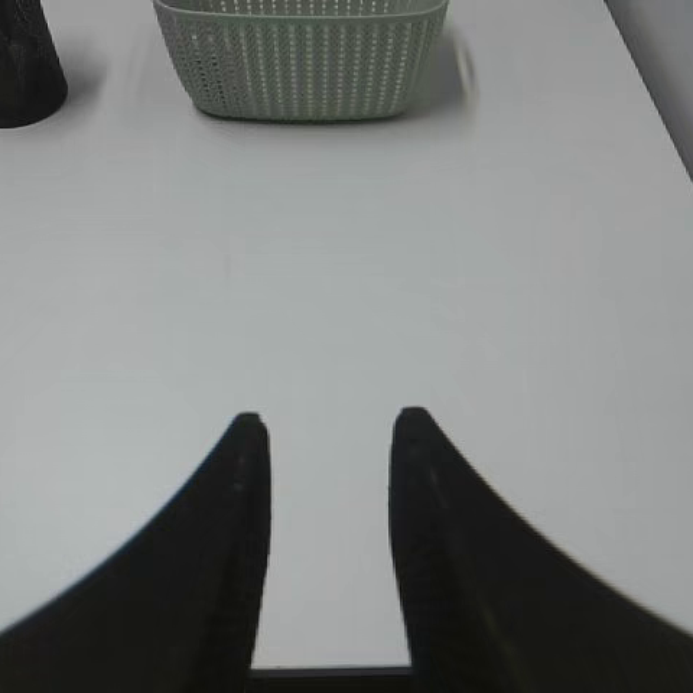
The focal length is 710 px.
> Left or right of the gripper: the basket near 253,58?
Left.
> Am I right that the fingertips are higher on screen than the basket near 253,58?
No.
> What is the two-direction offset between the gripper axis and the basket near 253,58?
4.4 centimeters to the left / 3.7 centimeters up.
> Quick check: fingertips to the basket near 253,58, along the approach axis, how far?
38.8 centimeters.
